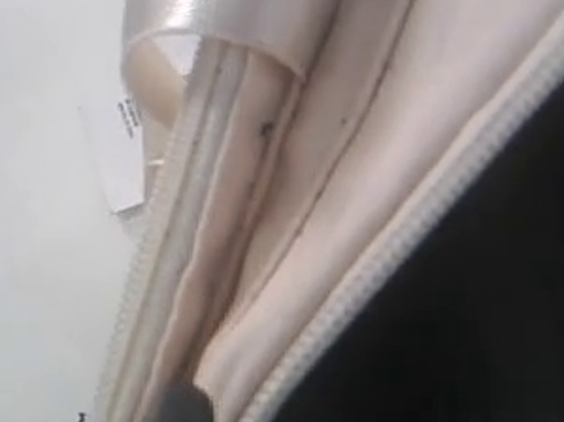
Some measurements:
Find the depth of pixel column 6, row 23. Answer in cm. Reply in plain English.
The depth of pixel column 6, row 23 is 34.7 cm.
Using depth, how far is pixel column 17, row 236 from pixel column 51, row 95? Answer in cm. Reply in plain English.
In the real scene, pixel column 17, row 236 and pixel column 51, row 95 are separated by 5.4 cm, point to point.
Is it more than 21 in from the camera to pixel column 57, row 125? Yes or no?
No
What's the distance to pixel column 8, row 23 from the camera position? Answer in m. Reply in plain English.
Pixel column 8, row 23 sits 0.347 m from the camera.
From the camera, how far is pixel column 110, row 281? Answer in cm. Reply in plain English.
Pixel column 110, row 281 sits 30.6 cm from the camera.
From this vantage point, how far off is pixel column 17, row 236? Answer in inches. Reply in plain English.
The camera sees pixel column 17, row 236 at a depth of 12.5 in.
